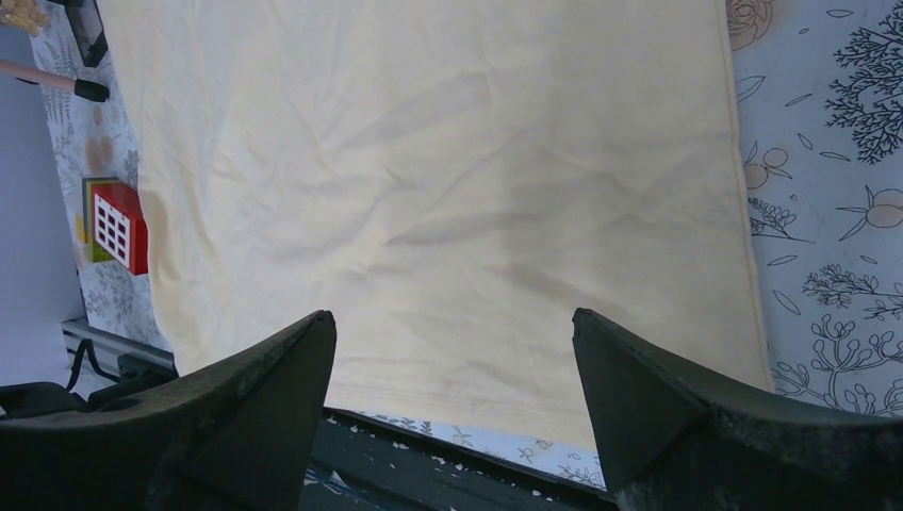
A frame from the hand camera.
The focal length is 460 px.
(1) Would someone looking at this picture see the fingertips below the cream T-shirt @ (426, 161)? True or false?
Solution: True
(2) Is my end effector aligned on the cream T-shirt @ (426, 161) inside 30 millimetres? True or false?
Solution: False
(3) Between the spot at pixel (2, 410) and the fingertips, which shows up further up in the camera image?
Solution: The fingertips
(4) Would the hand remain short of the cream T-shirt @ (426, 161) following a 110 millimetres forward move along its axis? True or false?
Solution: True
